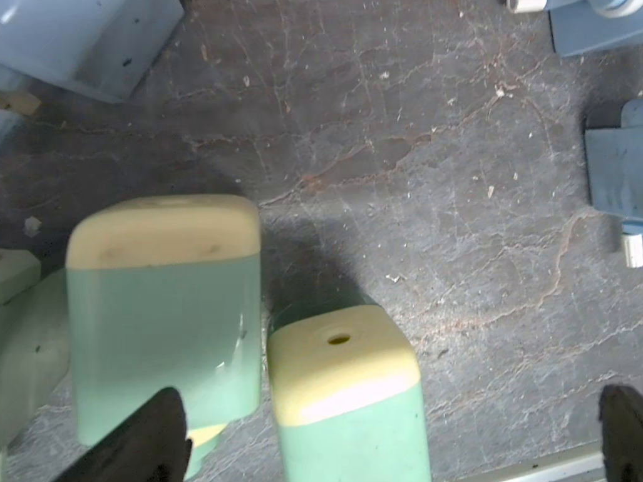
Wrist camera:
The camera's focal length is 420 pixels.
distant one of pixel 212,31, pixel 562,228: pixel 562,228
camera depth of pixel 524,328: 25.2 centimetres
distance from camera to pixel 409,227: 22.9 centimetres
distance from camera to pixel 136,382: 14.0 centimetres
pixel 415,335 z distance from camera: 23.9 centimetres
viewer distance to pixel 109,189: 20.2 centimetres
